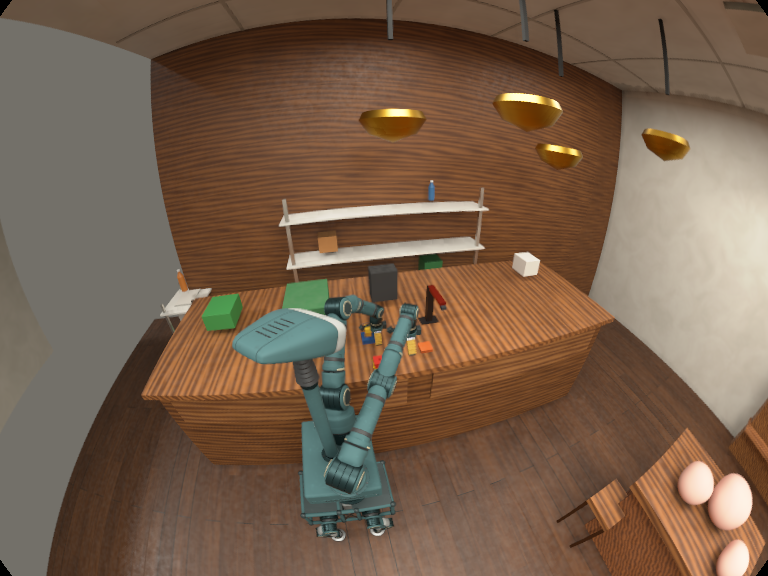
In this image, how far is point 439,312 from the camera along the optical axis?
189.1 centimetres

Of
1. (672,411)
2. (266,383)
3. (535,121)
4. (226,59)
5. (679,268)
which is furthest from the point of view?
(679,268)

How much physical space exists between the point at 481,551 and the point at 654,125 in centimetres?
456.7

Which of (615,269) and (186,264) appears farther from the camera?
(615,269)

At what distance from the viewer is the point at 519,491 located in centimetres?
149.6

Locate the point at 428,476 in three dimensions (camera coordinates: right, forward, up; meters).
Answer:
(0.319, 1.707, -1.351)

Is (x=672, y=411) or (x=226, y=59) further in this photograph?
(x=672, y=411)

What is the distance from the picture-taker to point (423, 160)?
2307 millimetres

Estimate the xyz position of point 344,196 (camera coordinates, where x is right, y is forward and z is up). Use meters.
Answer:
(-0.339, 2.331, 0.785)

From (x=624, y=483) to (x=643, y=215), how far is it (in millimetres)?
3090

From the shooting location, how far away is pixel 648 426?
5.359 feet

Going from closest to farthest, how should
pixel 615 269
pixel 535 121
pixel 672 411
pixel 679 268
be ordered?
pixel 535 121, pixel 672 411, pixel 679 268, pixel 615 269

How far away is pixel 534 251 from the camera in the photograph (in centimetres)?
303.4

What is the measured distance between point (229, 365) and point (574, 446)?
263.6 cm

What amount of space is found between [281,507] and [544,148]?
9.882 feet

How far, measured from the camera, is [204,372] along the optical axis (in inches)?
54.35

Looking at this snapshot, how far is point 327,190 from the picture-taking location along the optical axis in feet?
7.464

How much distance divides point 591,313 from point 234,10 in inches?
135.23

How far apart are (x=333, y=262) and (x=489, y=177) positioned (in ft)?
5.566

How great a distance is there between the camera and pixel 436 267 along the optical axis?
2649mm

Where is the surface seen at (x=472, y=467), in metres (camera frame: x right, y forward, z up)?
(0.654, 1.735, -1.326)

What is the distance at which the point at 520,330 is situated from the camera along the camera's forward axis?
1.673 meters
